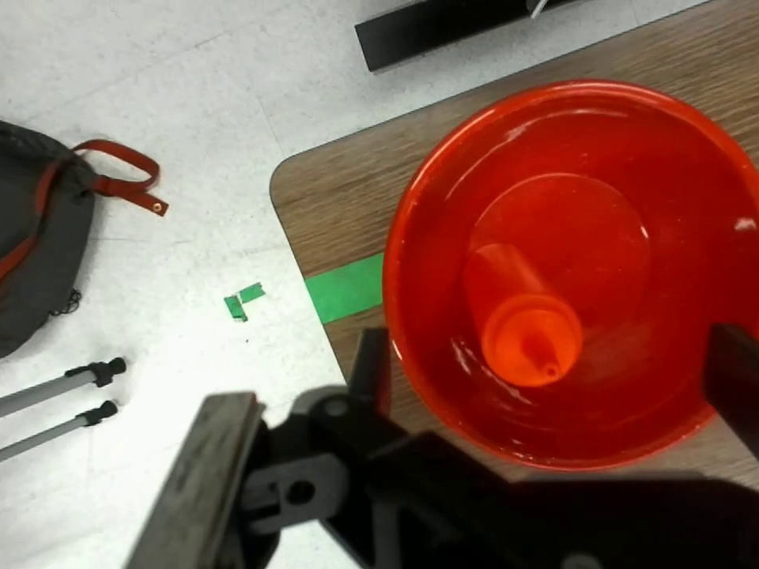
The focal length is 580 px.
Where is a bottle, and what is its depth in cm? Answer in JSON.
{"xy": [528, 324], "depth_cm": 18.9}
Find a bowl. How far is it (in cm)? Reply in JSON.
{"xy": [675, 197], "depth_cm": 25.0}
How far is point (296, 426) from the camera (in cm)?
11.4
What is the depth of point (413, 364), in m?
0.214
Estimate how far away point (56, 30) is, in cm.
90.2
